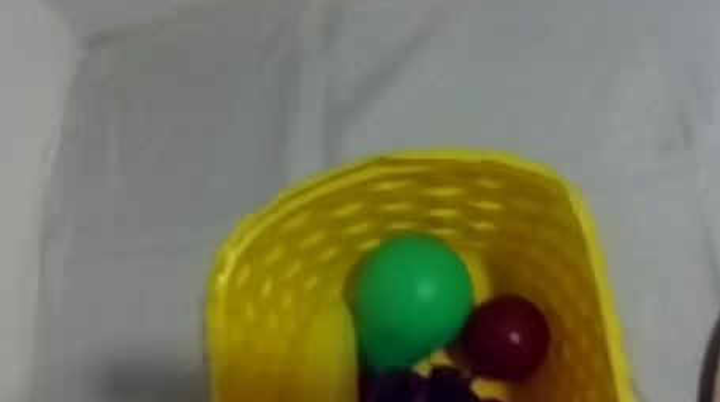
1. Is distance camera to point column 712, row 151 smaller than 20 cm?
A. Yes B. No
B. No
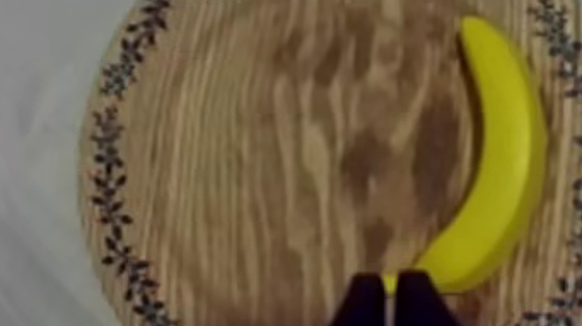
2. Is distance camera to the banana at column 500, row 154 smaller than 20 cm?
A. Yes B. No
B. No
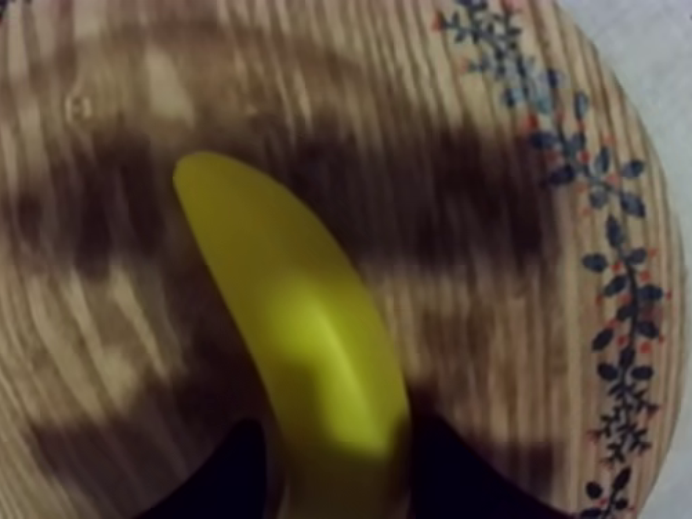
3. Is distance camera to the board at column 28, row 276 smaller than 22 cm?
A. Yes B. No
A. Yes
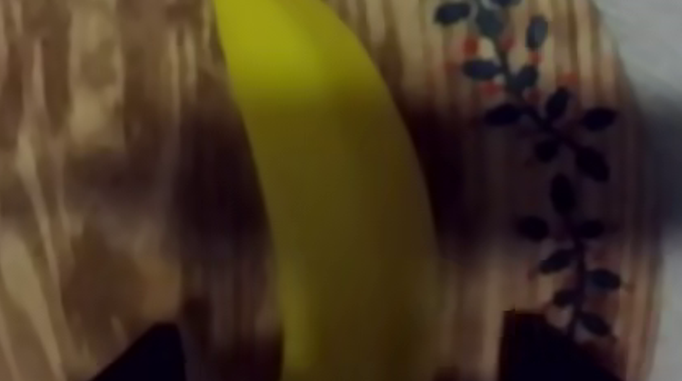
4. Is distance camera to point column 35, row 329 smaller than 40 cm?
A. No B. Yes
B. Yes
